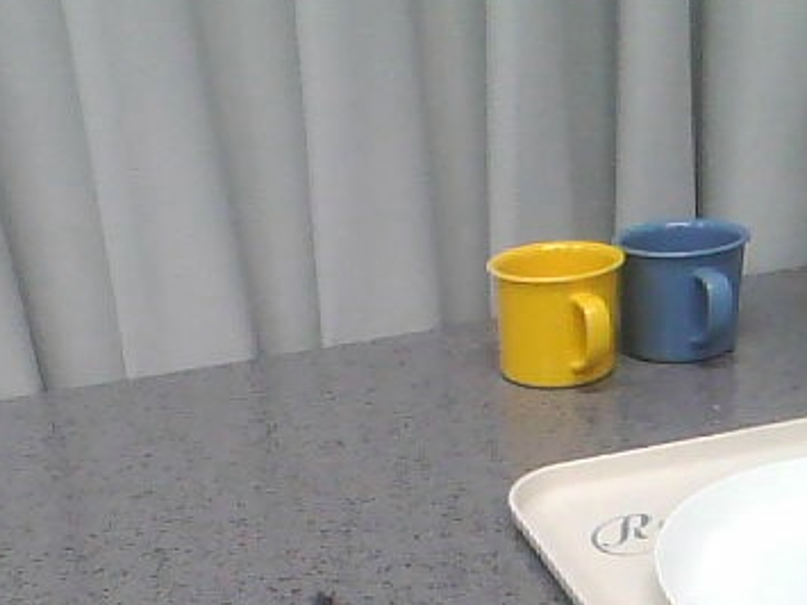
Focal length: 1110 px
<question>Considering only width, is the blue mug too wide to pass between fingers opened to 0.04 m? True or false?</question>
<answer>true</answer>
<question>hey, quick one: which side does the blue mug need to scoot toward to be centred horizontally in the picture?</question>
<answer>left</answer>
